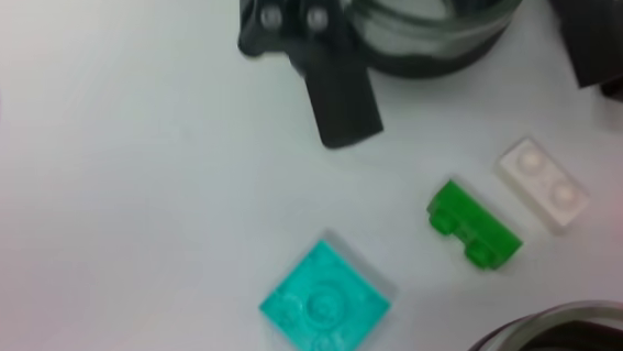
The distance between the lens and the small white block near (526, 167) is 0.244 m.
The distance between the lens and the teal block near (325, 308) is 0.221 m.
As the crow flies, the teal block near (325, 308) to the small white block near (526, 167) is 0.090 m.
